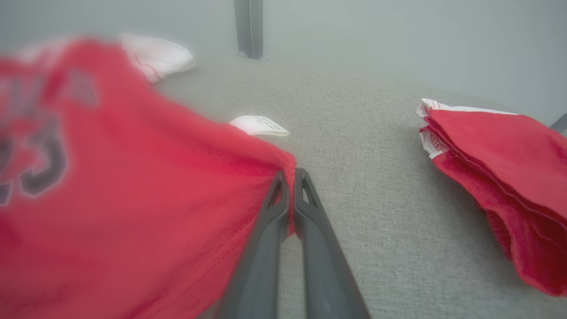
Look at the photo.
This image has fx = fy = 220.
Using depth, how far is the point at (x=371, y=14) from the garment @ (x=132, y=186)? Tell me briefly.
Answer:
Straight-line distance, the point at (x=371, y=14) to the garment @ (x=132, y=186): 23.7 inches.
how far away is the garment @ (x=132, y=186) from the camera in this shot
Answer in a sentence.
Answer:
In camera coordinates, the garment @ (x=132, y=186) has a depth of 6.1 inches.
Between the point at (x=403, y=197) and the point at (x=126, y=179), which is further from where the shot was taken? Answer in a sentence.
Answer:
Between the point at (x=126, y=179) and the point at (x=403, y=197), the one lying at greater depth is the point at (x=403, y=197).
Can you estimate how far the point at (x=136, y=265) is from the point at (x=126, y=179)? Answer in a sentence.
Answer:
The direct distance between the point at (x=126, y=179) and the point at (x=136, y=265) works out to 2.5 inches.
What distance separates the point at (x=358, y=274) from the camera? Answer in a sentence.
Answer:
The point at (x=358, y=274) sits 5.5 inches from the camera.
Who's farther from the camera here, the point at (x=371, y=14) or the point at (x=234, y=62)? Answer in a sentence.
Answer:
Measured from the camera, the farther of the point at (x=371, y=14) and the point at (x=234, y=62) is the point at (x=371, y=14).
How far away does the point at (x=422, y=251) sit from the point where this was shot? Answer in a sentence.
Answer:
The range from the camera to the point at (x=422, y=251) is 6.0 inches.
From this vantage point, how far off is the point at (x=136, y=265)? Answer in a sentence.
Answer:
The camera depth at the point at (x=136, y=265) is 4.9 inches.
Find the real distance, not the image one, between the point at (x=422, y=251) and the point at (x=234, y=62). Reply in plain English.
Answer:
Straight-line distance, the point at (x=422, y=251) to the point at (x=234, y=62): 12.5 inches.
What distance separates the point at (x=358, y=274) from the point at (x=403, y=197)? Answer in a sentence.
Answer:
The distance from the point at (x=358, y=274) to the point at (x=403, y=197) is 3.0 inches.
